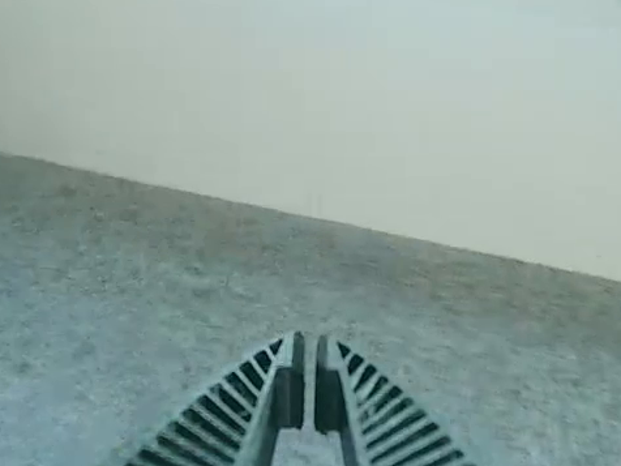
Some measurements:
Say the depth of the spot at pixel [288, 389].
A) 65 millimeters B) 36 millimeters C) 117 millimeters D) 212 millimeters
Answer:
C)
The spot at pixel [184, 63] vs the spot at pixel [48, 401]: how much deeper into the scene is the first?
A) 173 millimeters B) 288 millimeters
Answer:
A)
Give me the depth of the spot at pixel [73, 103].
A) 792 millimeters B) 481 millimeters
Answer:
B)
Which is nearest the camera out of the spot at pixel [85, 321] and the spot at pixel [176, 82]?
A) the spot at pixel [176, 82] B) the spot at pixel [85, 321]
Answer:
B)
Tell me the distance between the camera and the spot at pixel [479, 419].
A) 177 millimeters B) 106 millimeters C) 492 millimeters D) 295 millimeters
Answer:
D)
